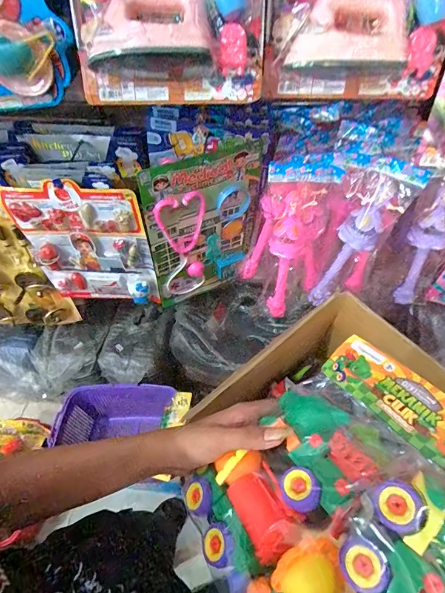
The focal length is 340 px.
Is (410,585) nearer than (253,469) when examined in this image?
Yes

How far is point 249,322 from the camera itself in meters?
1.326

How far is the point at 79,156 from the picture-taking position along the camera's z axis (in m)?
0.808

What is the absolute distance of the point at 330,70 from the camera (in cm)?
44.1

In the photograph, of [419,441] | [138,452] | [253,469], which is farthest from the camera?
[138,452]

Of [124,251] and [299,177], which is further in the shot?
[124,251]

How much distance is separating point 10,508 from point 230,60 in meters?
0.565

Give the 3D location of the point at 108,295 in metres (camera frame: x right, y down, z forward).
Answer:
(-0.339, -0.003, 1.007)

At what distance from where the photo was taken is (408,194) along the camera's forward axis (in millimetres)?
612

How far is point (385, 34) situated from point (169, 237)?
0.525 meters

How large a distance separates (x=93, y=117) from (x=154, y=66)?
1.631ft

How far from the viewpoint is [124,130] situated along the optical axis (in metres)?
0.797

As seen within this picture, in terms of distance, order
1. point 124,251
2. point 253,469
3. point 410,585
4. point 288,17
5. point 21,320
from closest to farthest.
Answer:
point 410,585 < point 253,469 < point 288,17 < point 124,251 < point 21,320

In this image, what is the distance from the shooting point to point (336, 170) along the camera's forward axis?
657 millimetres

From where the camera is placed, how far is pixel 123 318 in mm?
1328

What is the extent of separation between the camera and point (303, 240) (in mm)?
731

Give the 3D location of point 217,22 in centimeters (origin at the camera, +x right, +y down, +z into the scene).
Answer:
(-0.6, -31.0, 38.1)

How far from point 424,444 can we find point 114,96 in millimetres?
537

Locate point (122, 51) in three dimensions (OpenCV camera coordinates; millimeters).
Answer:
(-112, -275, 378)

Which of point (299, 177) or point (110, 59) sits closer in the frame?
point (110, 59)

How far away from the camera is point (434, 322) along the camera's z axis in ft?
3.338

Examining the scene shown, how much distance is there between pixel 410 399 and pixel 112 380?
3.548ft

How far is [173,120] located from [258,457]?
2.286 feet
